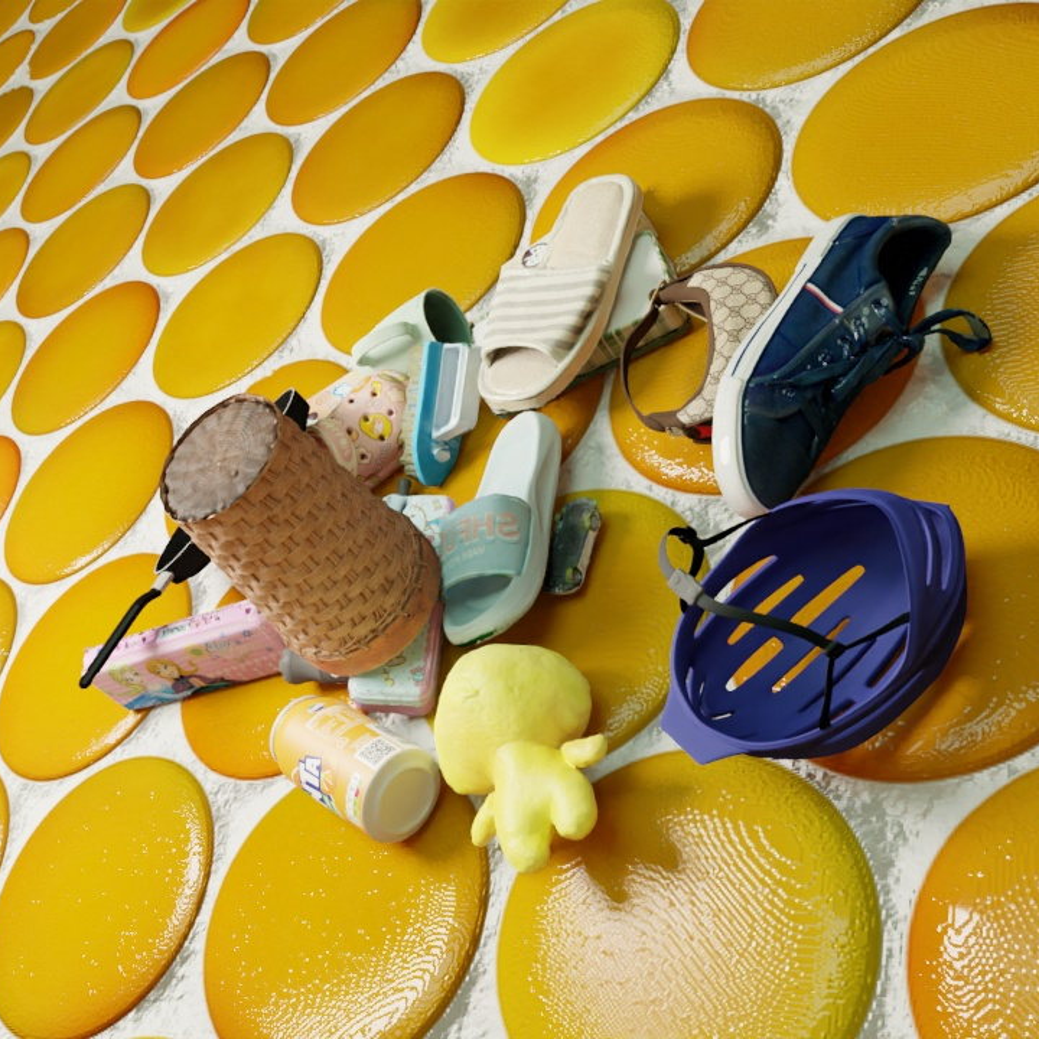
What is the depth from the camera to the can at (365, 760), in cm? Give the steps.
Opposite edges: (278, 714), (431, 815)
Real size across the line of sight ≈ 14.8 cm
Size in the image = √((431 − 278)² + (815 − 714)²) = 183 px
Focal length ≈ 1320 px
Depth = focal length × real size / size in the image = 1320 × 14.8 / 183 = 106.8 cm
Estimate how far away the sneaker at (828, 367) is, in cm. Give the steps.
Opposite edges: (711, 429), (949, 242)
Real size across the line of sight ≈ 23.0 cm
Size in the image = √((949 − 711)² + (429 − 242)²) = 303 px
Depth = focal length × real size / size in the image = 1320 × 23.0 / 303 = 100.2 cm
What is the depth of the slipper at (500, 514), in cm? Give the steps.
Opposite edges: (509, 419), (481, 643)
Real size across the line of sight ≈ 19.3 cm
Size in the image = √((509 − 481)² + (643 − 419)²) = 226 px
Depth = focal length × real size / size in the image = 1320 × 19.3 / 226 = 112.7 cm
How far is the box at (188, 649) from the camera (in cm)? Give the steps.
Opposite edges: (92, 685), (276, 632)
Real size across the line of sight ≈ 18.5 cm
Size in the image = √((276 − 92)² + (685 − 632)²) = 191 px
Depth = focal length × real size / size in the image = 1320 × 18.5 / 191 = 127.9 cm
